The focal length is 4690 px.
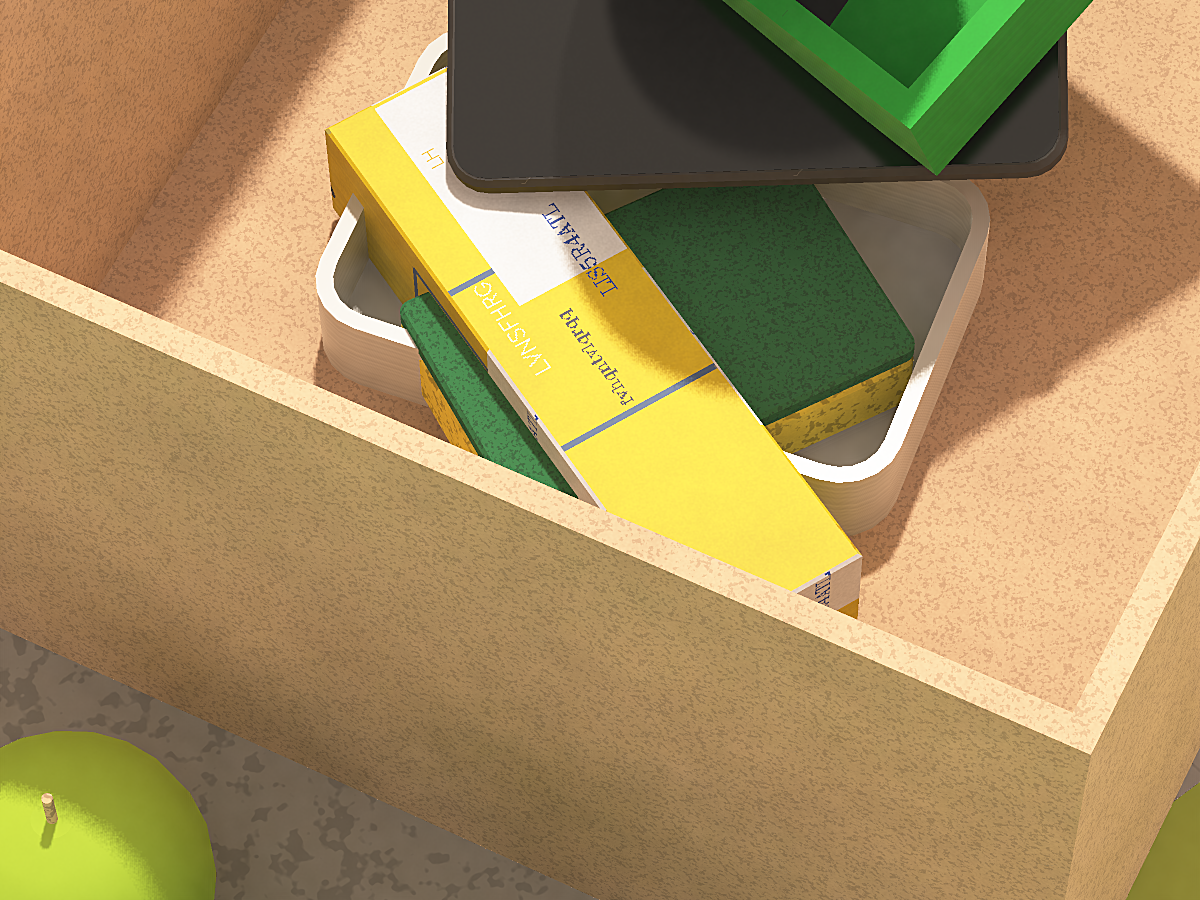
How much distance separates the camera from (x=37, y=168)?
3.587 ft

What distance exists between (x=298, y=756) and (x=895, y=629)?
0.473ft

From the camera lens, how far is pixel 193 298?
3.803ft

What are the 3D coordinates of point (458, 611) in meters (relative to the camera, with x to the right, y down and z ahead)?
(-0.030, 0.034, 0.989)

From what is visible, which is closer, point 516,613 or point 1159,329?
point 516,613

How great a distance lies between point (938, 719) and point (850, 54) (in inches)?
8.39

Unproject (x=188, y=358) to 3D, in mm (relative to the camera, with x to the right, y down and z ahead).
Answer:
(-84, -19, 954)

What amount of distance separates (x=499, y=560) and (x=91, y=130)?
210mm

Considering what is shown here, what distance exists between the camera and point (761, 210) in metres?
1.14

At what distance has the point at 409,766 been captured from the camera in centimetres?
106.8

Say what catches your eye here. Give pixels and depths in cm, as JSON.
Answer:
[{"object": "box", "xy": [586, 351], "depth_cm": 110.4}]

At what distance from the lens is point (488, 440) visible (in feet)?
3.62

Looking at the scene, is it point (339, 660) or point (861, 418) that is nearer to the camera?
point (339, 660)

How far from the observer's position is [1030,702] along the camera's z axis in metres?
0.91

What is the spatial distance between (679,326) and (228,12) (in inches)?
5.91

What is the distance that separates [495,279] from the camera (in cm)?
111.5

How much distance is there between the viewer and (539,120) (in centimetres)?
112.1

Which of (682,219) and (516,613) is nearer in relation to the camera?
(516,613)
